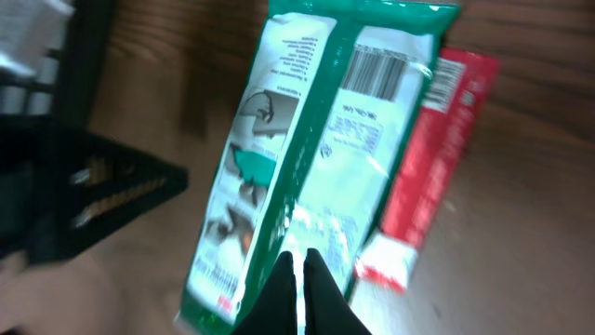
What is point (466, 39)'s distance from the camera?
18.5cm

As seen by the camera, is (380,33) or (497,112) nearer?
(497,112)

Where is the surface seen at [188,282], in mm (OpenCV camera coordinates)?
(-92, 100, 259)

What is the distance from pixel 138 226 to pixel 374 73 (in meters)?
0.267

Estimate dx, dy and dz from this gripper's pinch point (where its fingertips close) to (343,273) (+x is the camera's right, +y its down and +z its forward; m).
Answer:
(0.033, 0.036, 0.105)

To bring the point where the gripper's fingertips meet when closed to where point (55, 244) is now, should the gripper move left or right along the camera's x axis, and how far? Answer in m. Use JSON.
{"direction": "left", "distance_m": 0.112}

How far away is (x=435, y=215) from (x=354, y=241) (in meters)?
0.053

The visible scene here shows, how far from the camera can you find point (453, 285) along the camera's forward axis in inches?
7.13

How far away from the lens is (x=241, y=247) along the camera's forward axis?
22.9cm

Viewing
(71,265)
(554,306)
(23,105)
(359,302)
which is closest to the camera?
(554,306)

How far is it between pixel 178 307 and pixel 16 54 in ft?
0.754

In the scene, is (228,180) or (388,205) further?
(228,180)

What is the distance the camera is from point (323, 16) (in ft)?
0.710

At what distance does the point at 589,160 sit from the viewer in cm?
15.7

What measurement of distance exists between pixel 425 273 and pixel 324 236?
0.066 meters

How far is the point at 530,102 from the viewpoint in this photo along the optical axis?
6.67 inches

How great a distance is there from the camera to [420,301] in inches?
7.42

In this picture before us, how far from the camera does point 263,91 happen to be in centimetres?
23.0

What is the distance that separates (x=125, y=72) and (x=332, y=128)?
0.856ft

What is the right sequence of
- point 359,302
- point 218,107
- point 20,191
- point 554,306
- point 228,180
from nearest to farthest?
point 20,191 → point 554,306 → point 359,302 → point 228,180 → point 218,107

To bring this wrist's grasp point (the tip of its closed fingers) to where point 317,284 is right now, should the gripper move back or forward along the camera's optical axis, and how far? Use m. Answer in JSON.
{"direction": "back", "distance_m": 0.024}

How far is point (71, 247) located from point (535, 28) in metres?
0.274

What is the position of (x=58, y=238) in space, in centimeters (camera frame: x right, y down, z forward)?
(-11.2, 3.4, 14.1)

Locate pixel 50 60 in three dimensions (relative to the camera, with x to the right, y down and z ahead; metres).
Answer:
(-0.247, -0.106, 0.302)

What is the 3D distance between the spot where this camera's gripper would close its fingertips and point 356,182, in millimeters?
111

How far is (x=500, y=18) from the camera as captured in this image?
0.584 feet

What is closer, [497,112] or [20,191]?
[20,191]
